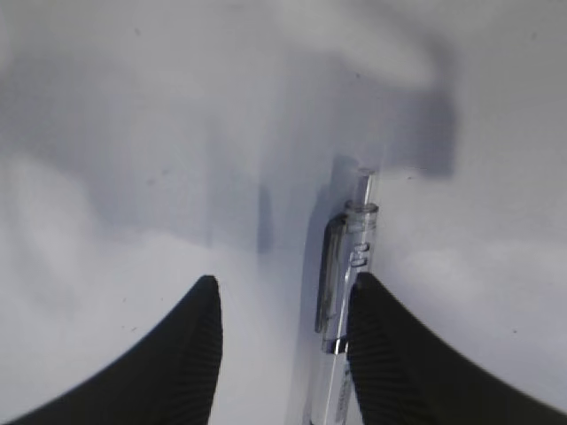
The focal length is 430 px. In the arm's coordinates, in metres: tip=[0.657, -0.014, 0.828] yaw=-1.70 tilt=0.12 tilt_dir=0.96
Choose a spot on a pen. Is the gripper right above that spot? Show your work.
Pen: at (351, 230)
Where the gripper would land: (288, 240)
Error right in the image ≈ 0.020 m
Error up in the image ≈ 0.008 m
Image right, in the arm's axes = (cos(yaw), sin(yaw)) = (cos(-1.70), sin(-1.70)) = (-0.129, -0.992)
Image up, in the arm's axes = (-sin(yaw), cos(yaw)) = (0.992, -0.129)
Move = error right * image right + error up * image up = 0.020 * (-0.129, -0.992) + 0.008 * (0.992, -0.129) = (0.005, -0.021) m
New position = tip + move = (0.657, -0.014) + (0.005, -0.021) = (0.662, -0.035) m
Distance to move = sqrt(0.005^2 + (-0.021)^2) = 0.022 m
Lined up (within 0.02 m)? 0.022 >= 0.02, so no
